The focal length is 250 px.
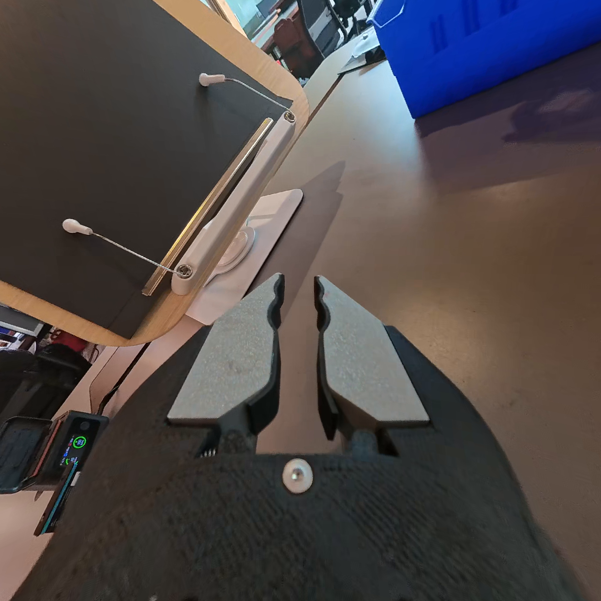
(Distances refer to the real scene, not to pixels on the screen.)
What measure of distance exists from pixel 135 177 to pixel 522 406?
0.303 m

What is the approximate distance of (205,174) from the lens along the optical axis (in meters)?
0.233

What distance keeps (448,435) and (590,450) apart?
0.304 ft

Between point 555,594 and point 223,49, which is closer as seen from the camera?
point 555,594

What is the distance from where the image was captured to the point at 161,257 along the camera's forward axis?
8.24 inches

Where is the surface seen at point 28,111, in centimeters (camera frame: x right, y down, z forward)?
(-21.3, -14.8, 19.8)

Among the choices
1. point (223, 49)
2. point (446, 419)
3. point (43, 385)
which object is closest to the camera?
point (446, 419)

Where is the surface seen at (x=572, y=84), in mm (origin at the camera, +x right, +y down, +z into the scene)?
(206, -164, 191)

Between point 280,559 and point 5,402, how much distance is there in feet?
7.068

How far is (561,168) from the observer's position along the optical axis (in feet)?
0.534

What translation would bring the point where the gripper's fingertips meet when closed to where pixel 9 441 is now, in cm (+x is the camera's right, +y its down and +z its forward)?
(-33.6, 17.8, 13.9)

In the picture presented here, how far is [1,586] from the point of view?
286 mm

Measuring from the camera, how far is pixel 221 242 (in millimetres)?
221

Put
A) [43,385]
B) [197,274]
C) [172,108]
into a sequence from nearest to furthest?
[197,274] → [172,108] → [43,385]

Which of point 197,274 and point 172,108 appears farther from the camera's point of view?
point 172,108

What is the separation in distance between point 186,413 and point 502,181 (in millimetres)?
241

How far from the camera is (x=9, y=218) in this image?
18.2 cm

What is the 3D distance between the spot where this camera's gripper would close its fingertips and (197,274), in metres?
0.098

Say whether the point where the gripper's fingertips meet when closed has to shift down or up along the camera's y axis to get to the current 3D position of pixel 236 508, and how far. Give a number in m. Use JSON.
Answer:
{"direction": "down", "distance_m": 0.052}

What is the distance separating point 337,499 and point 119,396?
42.4 cm

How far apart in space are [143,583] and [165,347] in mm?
359

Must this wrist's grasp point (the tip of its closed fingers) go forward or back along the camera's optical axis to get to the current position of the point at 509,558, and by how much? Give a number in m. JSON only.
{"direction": "back", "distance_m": 0.112}

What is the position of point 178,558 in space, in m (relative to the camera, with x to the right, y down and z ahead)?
(-0.019, 0.041, 0.040)

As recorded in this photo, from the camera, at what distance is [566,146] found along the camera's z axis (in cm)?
16.9

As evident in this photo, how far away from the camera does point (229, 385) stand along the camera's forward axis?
72 mm

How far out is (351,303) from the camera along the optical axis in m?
0.107

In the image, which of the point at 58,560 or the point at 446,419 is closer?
the point at 58,560
